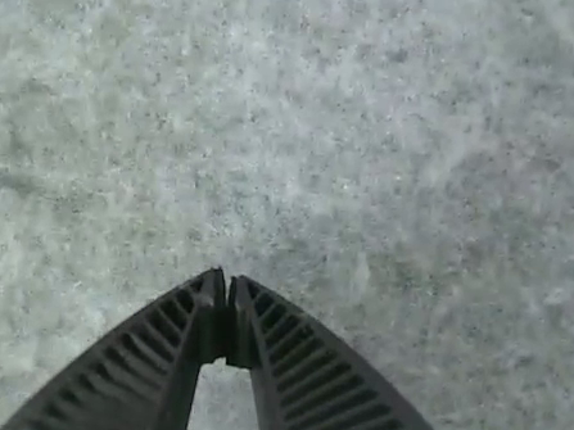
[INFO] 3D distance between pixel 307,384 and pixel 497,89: 10.8 cm
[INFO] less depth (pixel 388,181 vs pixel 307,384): Pixel 307,384
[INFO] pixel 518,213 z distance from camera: 15.7 cm
